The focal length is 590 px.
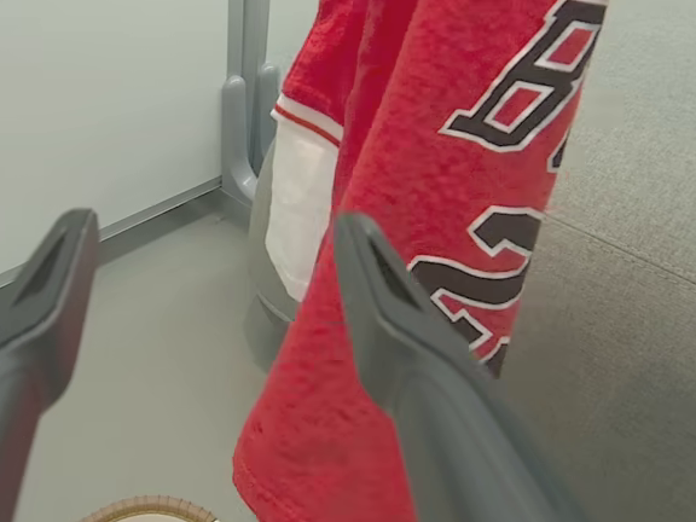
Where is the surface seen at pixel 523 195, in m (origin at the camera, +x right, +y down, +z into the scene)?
(0.060, -0.024, 0.225)

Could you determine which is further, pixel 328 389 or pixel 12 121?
pixel 12 121

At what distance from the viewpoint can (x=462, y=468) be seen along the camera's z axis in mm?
73

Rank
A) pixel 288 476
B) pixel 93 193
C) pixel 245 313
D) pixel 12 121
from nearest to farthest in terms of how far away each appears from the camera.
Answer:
1. pixel 288 476
2. pixel 12 121
3. pixel 93 193
4. pixel 245 313

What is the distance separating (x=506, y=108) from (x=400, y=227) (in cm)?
5.5

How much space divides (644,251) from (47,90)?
0.560 m

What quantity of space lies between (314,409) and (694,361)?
0.863 feet

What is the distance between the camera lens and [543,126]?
8.43 inches

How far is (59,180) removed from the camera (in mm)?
649

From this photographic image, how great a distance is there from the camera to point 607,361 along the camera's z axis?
438 mm

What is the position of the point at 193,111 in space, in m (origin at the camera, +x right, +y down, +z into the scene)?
(-0.205, -0.205, 0.772)

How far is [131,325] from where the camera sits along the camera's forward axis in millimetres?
728

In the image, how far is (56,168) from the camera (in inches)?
25.10

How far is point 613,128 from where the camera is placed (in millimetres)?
499

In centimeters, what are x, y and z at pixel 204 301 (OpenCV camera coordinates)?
(-18.9, 5.6, 78.5)

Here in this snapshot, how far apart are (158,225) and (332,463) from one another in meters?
0.691

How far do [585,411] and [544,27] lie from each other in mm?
325

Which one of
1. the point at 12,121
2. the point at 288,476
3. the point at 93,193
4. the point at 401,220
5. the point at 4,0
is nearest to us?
the point at 401,220

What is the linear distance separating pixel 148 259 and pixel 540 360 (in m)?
0.562

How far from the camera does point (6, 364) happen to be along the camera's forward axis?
0.068 metres

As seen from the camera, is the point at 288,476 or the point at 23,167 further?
the point at 23,167

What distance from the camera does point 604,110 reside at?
1.698ft
